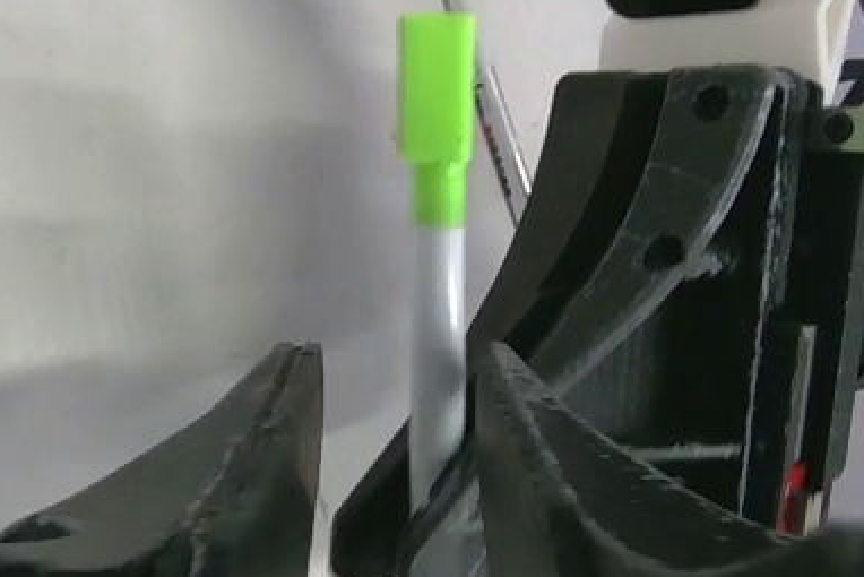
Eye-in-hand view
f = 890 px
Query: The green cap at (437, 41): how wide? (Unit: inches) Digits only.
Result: 0.5
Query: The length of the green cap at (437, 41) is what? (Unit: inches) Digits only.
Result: 1.3
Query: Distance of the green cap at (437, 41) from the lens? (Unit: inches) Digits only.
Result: 5.6
